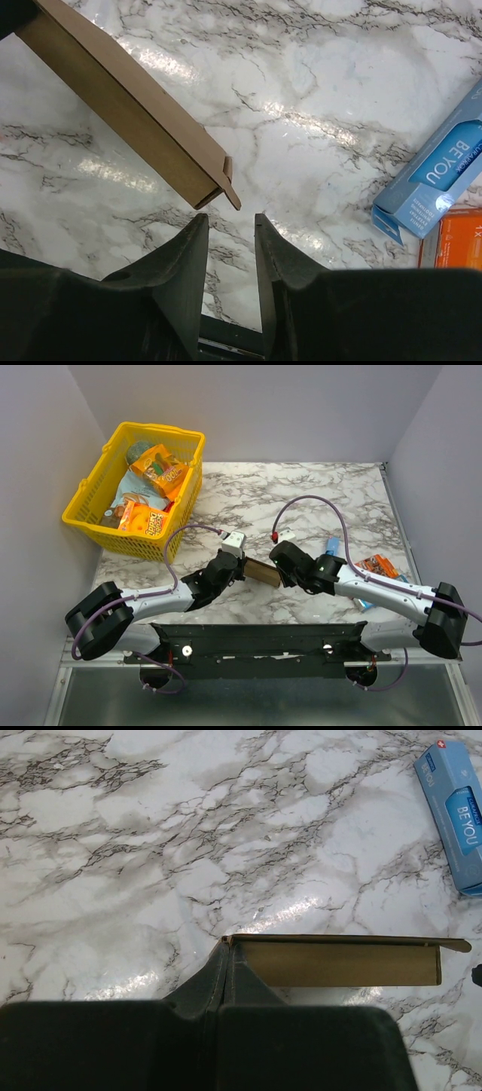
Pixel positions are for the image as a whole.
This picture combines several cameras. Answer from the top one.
Is the distance from the camera to the slim blue packet at [433, 177] smaller than the distance from the camera to the spot at pixel [188, 235]?
No.
In the actual world, the slim blue packet at [433, 177] is how far from the box at [128, 105]? (Unit: cm) Reply in plain English.
A straight line from the slim blue packet at [433, 177] to the box at [128, 105] would be 23.8 centimetres long.
The box at [128, 105] or the spot at pixel [369, 51]: which one is farther away from the camera? Reply in plain English.
Checking the box at [128, 105] against the spot at pixel [369, 51], the farther from the camera turns out to be the spot at pixel [369, 51].
Tell me the distance between the spot at pixel [41, 242] and the orange snack packet at [456, 241]. (Unit: cm) Reply in plain English.
The Euclidean distance from the spot at pixel [41, 242] to the orange snack packet at [456, 241] measures 35.6 centimetres.
